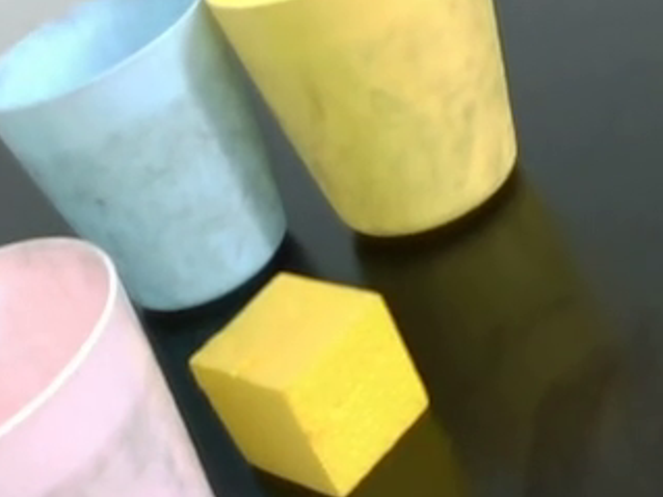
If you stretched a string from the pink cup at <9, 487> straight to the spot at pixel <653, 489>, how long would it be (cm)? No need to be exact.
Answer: 13
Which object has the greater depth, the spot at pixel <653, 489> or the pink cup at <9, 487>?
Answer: spot at pixel <653, 489>
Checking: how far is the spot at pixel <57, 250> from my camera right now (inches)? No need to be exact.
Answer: 10
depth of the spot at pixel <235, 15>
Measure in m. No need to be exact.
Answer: 0.34
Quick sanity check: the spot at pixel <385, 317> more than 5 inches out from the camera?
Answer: Yep.
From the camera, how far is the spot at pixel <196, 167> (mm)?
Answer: 370
